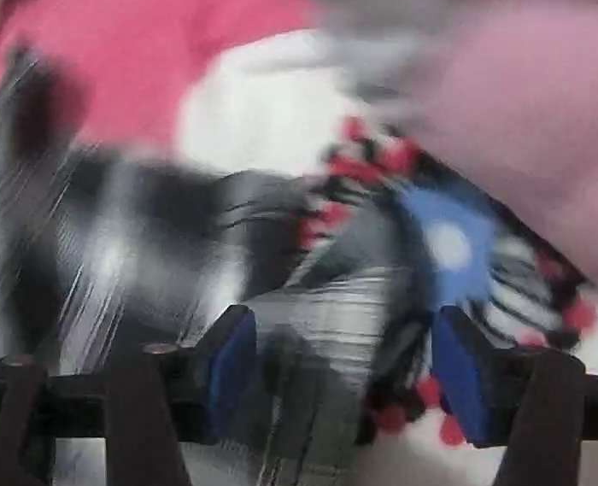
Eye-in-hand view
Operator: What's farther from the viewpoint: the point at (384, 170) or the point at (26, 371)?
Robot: point at (384, 170)
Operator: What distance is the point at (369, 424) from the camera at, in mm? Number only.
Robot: 164
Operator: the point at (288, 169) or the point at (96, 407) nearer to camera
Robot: point at (96, 407)
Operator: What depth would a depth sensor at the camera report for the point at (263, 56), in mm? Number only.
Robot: 223
